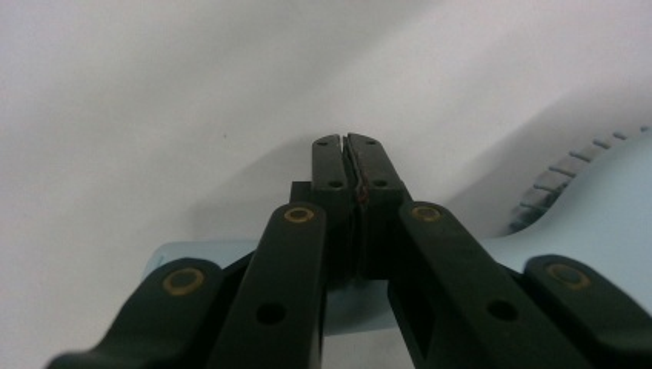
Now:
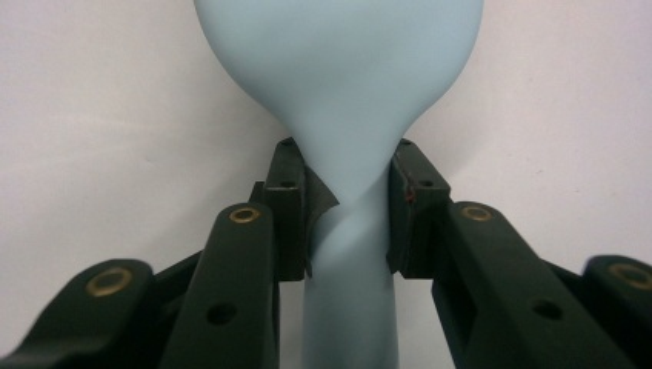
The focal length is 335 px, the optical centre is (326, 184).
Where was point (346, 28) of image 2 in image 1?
out of view
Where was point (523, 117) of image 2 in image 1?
out of view
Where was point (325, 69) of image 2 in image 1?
out of view
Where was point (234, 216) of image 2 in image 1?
on the gripper
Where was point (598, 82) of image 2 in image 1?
out of view
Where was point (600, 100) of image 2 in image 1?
out of view
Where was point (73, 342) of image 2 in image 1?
on the gripper
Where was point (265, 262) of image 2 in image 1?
on the gripper
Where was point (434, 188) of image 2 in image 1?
on the gripper
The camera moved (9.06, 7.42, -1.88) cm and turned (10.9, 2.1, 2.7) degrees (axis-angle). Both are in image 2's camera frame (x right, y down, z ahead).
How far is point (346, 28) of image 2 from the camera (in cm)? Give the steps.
Match in image 1: out of view, so can't triangulate
Depth ~ 7.3 cm
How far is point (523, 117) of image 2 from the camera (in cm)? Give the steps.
Match in image 1: out of view, so can't triangulate
Depth ~ 13.5 cm
